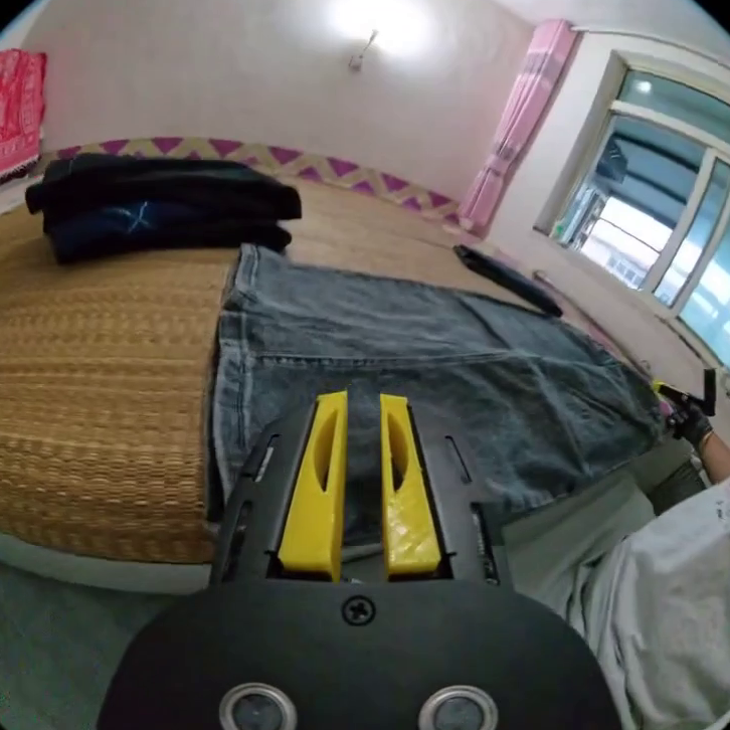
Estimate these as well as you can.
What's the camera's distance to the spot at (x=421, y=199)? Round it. The spot at (x=421, y=199) lies at roughly 241 cm from the camera.
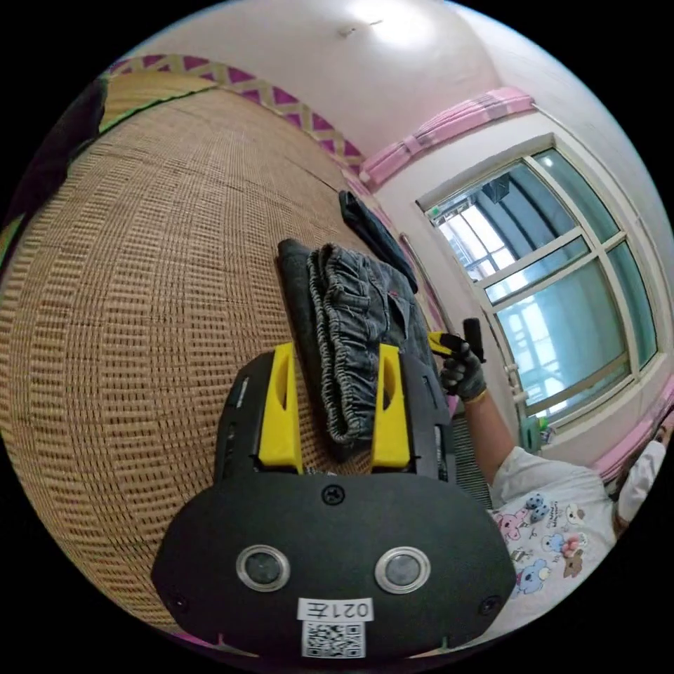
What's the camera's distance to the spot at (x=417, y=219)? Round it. The spot at (x=417, y=219) lies at roughly 154 cm from the camera.
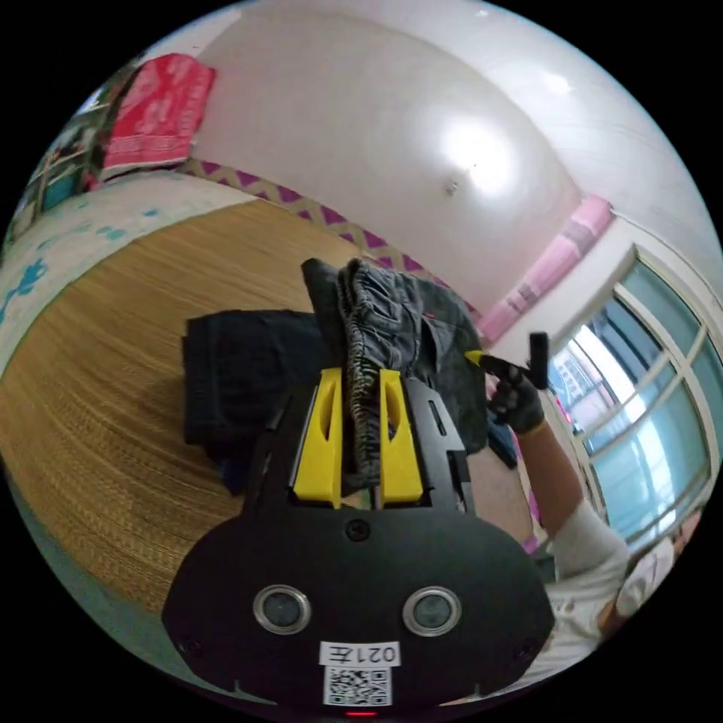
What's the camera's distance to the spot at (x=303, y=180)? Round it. The spot at (x=303, y=180) lies at roughly 136 cm from the camera.
